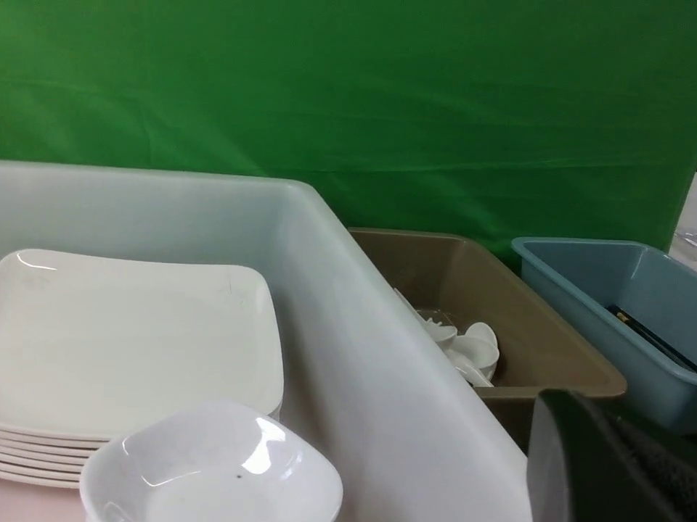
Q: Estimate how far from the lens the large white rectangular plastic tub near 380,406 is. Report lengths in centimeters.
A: 45.3 centimeters.
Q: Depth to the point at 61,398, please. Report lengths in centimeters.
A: That's 44.8 centimeters.
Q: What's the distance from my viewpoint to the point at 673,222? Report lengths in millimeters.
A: 910 millimeters, roughly.
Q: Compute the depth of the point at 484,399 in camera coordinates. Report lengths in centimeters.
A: 49.6 centimeters, roughly.
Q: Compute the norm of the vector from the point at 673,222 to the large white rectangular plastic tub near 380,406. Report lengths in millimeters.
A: ~641 millimeters
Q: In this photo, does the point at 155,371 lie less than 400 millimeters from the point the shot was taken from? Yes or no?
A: no
